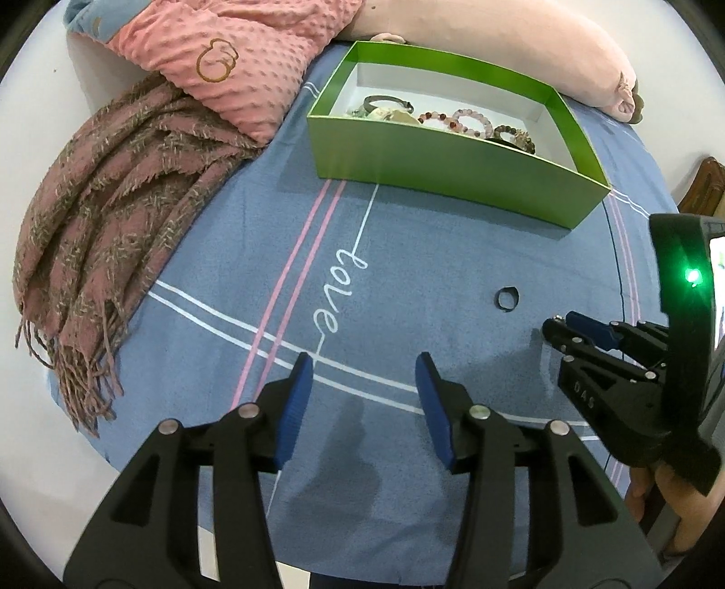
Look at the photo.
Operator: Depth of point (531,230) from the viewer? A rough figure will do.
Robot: 231 mm.
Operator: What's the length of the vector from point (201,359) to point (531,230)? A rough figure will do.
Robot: 313 mm.
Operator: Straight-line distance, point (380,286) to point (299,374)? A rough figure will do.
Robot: 120 mm.
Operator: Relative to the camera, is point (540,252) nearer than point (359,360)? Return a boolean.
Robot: False
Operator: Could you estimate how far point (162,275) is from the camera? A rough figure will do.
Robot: 213 mm.
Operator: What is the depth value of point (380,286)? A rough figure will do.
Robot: 210 mm.
